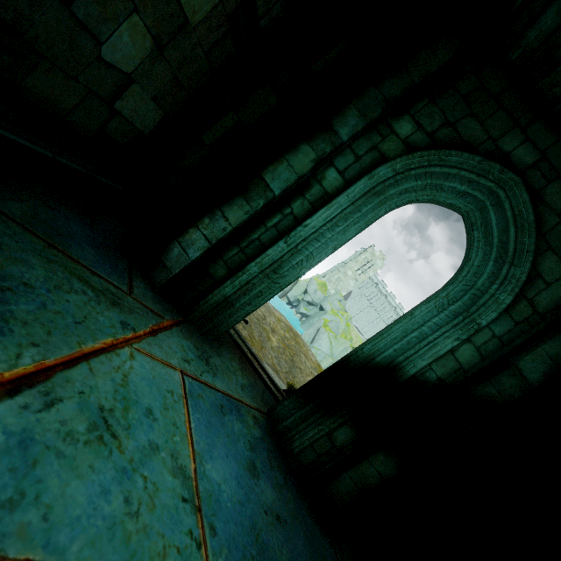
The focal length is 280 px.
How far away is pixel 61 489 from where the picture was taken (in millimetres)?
1456

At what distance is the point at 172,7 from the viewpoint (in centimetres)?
309

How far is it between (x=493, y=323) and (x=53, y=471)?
14.0ft

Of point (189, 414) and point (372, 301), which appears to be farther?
point (372, 301)

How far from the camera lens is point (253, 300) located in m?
3.96

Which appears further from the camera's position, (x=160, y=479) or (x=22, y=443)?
(x=160, y=479)

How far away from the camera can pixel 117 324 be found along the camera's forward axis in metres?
2.60

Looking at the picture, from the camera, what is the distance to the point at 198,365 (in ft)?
11.0

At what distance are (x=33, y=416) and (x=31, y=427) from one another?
0.06 metres

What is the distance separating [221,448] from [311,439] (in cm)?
138

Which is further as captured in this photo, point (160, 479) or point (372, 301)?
point (372, 301)

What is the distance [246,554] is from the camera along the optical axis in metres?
2.19

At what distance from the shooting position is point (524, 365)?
10.9ft

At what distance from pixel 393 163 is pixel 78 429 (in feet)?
12.9

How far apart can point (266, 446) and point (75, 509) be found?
93.6 inches

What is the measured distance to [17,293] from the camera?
1953 millimetres

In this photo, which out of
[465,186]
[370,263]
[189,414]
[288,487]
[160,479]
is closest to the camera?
[160,479]

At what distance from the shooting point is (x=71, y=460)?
5.18 feet

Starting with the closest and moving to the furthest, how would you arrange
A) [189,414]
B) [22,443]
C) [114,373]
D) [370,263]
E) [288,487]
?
[22,443] < [114,373] < [189,414] < [288,487] < [370,263]

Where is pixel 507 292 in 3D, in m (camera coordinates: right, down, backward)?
(2.75, 0.14, -3.39)

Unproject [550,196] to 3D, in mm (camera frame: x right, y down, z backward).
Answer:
(3210, -994, -3330)

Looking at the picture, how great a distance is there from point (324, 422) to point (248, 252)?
244 centimetres

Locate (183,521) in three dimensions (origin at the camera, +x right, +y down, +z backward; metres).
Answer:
(-0.66, 1.65, -1.92)
